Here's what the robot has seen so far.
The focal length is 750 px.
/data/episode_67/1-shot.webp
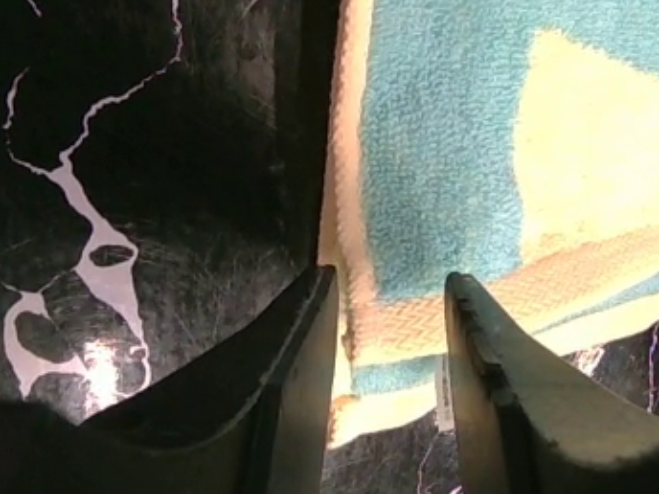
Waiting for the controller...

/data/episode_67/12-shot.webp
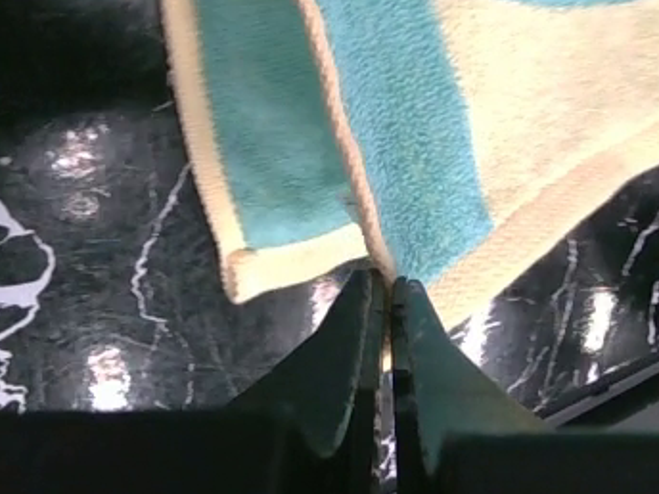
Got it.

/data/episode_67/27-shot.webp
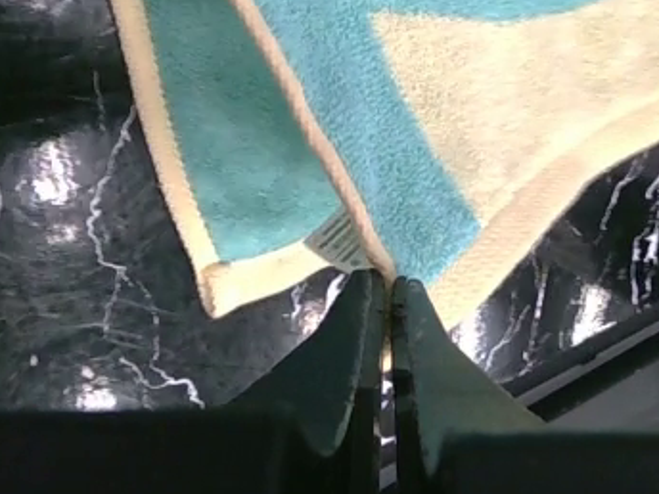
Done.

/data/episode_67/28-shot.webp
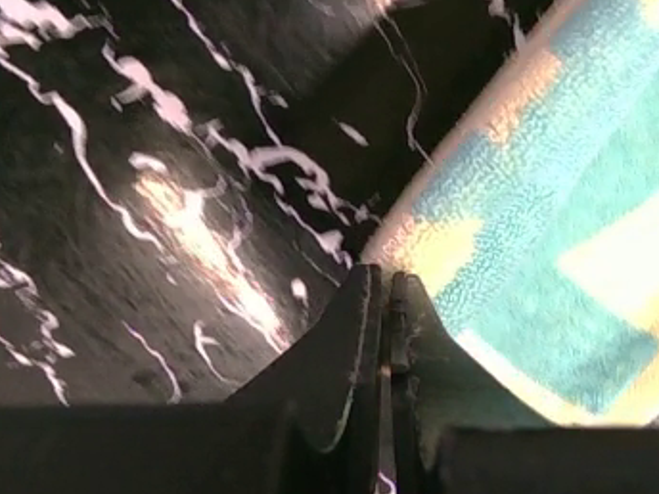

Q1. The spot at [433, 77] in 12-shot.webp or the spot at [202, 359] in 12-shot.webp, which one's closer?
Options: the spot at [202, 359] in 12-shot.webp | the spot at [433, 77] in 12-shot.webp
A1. the spot at [433, 77] in 12-shot.webp

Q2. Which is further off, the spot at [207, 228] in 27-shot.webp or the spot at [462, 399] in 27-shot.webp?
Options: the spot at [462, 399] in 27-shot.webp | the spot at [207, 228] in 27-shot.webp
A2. the spot at [207, 228] in 27-shot.webp

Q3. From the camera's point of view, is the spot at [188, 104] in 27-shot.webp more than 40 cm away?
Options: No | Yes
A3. No

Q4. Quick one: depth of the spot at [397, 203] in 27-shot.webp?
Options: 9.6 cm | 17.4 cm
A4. 17.4 cm

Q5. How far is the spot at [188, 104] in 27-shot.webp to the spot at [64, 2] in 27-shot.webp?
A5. 3.5 cm

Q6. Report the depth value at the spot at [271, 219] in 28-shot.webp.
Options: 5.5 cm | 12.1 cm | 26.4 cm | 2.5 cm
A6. 26.4 cm

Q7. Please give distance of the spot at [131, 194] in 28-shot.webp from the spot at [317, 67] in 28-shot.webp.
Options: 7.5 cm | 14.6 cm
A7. 7.5 cm

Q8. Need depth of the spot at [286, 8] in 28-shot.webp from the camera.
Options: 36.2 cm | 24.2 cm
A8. 24.2 cm

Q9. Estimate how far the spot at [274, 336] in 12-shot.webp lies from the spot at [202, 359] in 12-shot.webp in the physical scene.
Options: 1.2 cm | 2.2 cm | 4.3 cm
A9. 2.2 cm

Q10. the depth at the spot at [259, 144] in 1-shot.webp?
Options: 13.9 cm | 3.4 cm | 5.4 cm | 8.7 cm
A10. 13.9 cm

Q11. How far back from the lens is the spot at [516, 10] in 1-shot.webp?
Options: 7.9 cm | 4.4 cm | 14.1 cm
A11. 14.1 cm

